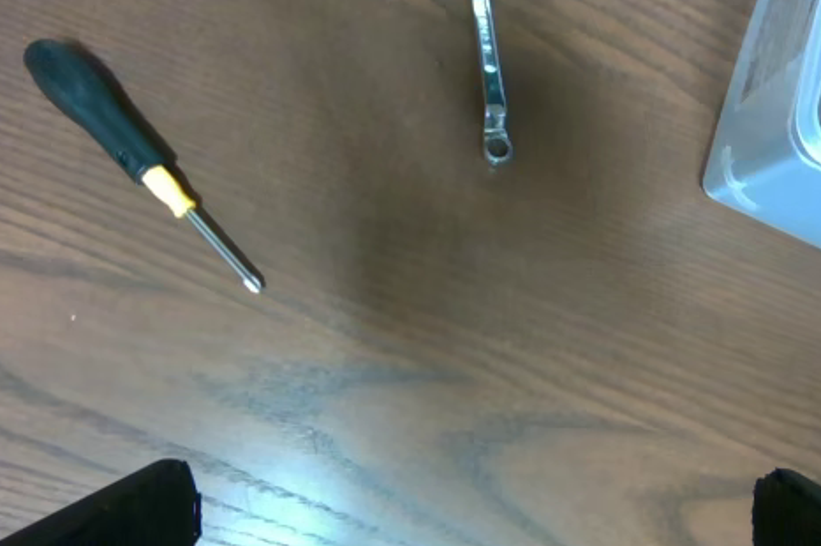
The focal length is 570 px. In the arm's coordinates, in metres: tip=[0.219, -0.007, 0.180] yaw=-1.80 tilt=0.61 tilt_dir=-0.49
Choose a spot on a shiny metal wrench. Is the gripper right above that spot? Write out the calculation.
Shiny metal wrench: at (495, 136)
Going straight down, the gripper lands at: (405, 410)
Offset right in the image ≈ 0.042 m
Offset up in the image ≈ 0.141 m
Image right, in the arm's axes = (cos(yaw), sin(yaw)) = (cos(-1.80), sin(-1.80)) = (-0.227, -0.974)
Image up, in the arm's axes = (-sin(yaw), cos(yaw)) = (0.974, -0.227)
Move = offset right · image right + offset up · image up = 0.042 · (-0.227, -0.974) + 0.141 · (0.974, -0.227) = (0.128, -0.073) m
Goal = tip + move = (0.219, -0.007) + (0.128, -0.073) = (0.347, -0.080) m
Length of the move = √(0.128² + (-0.073)²) = 0.147 m
Lined up (within 0.02 m)? 0.147 ≥ 0.02, so no
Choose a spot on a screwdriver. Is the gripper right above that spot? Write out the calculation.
Screwdriver: at (76, 90)
Going straight down, the gripper lands at: (405, 410)
Offset right in the image ≈ -0.153 m
Offset up in the image ≈ 0.143 m
Image right, in the arm's axes = (cos(yaw), sin(yaw)) = (cos(-1.80), sin(-1.80)) = (-0.227, -0.974)
Image up, in the arm's axes = (-sin(yaw), cos(yaw)) = (0.974, -0.227)
Move = offset right · image right + offset up · image up = -0.153 · (-0.227, -0.974) + 0.143 · (0.974, -0.227) = (0.174, 0.117) m
Goal = tip + move = (0.219, -0.007) + (0.174, 0.117) = (0.393, 0.110) m
Length of the move = √(0.174² + 0.117²) = 0.210 m
Lined up (within 0.02 m)? 0.210 ≥ 0.02, so no
